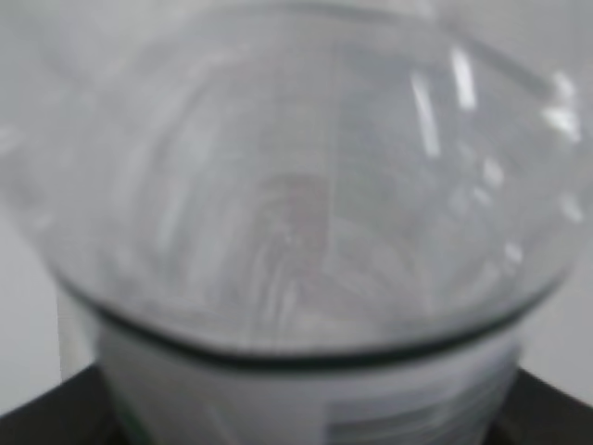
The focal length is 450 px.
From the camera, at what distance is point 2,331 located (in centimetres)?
35.6

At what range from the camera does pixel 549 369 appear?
0.315m
